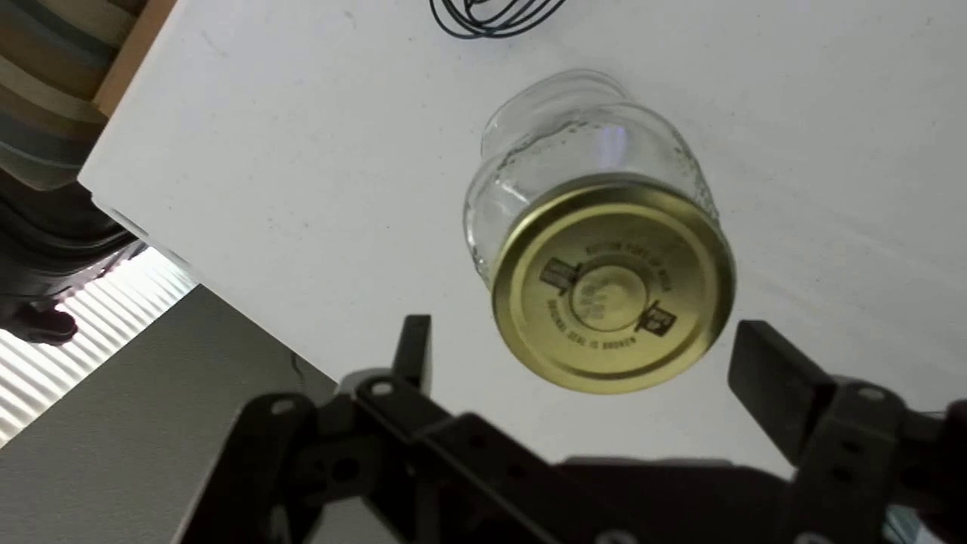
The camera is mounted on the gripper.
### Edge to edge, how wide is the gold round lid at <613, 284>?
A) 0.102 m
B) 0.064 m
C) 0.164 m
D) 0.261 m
B

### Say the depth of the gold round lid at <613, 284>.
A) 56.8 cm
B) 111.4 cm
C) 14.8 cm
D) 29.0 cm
C

